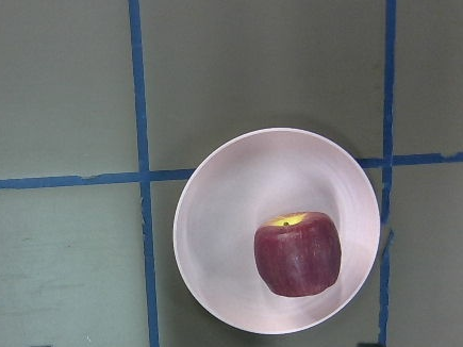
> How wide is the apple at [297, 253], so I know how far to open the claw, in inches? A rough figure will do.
Around 3 inches across.
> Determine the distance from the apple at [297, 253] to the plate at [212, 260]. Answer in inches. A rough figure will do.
I'd say 4 inches.
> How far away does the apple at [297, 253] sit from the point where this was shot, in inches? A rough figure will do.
The camera is 17 inches from the apple at [297, 253].
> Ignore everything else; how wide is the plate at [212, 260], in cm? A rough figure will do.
I'd say 19 centimeters.
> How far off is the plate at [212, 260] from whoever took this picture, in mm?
It's 490 millimeters away.
